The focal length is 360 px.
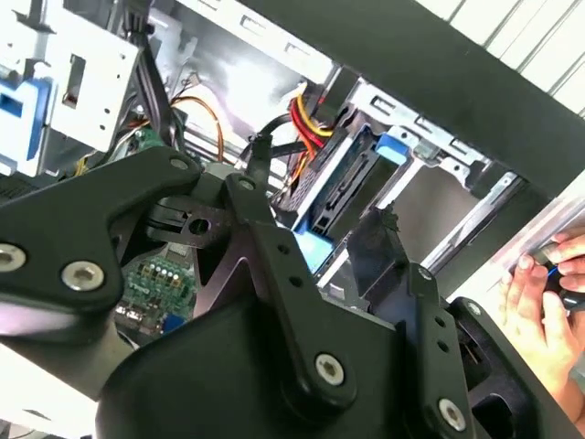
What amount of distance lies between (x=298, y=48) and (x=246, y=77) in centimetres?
18.1

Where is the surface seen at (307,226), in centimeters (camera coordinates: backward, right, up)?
(-22.9, 1.1, -0.5)

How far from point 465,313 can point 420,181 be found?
0.22 m

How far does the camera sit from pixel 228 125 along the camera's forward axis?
35.2cm

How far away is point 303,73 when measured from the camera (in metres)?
0.17

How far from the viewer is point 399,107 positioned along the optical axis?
0.17m

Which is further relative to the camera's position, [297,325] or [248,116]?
[248,116]

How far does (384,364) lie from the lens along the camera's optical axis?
0.260 feet

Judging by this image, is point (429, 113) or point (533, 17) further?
point (533, 17)

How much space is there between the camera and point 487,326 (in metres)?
0.11

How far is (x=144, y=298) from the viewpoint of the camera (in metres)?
0.45

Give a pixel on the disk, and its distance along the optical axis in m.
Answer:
(344, 197), 0.216 m

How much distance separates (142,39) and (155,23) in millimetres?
77

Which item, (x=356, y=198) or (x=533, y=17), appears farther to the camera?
(x=533, y=17)

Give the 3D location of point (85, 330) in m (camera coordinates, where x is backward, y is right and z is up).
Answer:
(-0.060, -0.034, -0.019)

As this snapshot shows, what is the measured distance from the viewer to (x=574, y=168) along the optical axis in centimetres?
17.7

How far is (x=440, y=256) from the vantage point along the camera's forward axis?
8.48 inches

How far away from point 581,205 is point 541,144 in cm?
27.7
